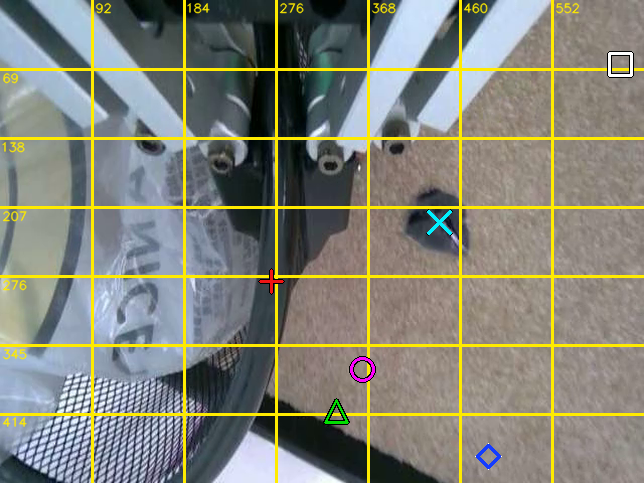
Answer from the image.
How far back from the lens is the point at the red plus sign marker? I'd say 10.2 centimeters.
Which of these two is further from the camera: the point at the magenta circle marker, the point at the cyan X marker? The point at the magenta circle marker is farther.
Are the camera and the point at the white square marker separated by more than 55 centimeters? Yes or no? no
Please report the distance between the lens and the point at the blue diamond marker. Close to 36.1 centimeters.
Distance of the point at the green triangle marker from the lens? Somewhere near 41.7 centimeters.
